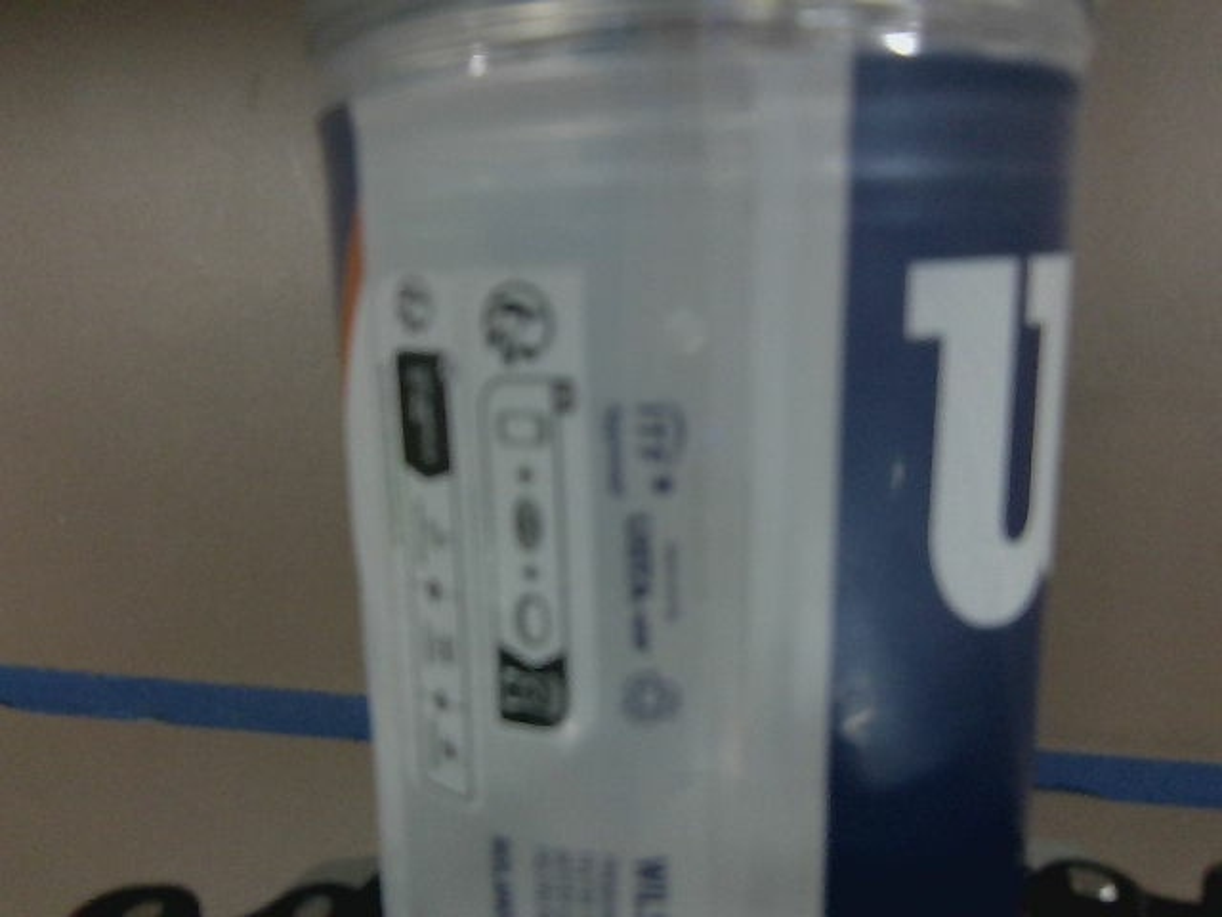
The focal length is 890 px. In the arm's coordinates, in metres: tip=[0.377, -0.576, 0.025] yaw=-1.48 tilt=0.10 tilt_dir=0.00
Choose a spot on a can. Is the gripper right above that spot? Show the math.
Can: at (707, 276)
Spot straight below the gripper: (672, 737)
Error right in the image ≈ -0.003 m
Error up in the image ≈ 0.074 m
Image right, in the arm's axes = (cos(yaw), sin(yaw)) = (cos(-1.48), sin(-1.48)) = (0.091, -0.996)
Image up, in the arm's axes = (-sin(yaw), cos(yaw)) = (0.996, 0.091)
Move = error right · image right + error up · image up = -0.003 · (0.091, -0.996) + 0.074 · (0.996, 0.091) = (0.073, 0.010) m
Goal = tip + move = (0.377, -0.576) + (0.073, 0.010) = (0.450, -0.566) m
Distance to move = √(0.073² + 0.010²) = 0.074 m
Lined up (within 0.02 m)? 0.074 ≥ 0.02, so no
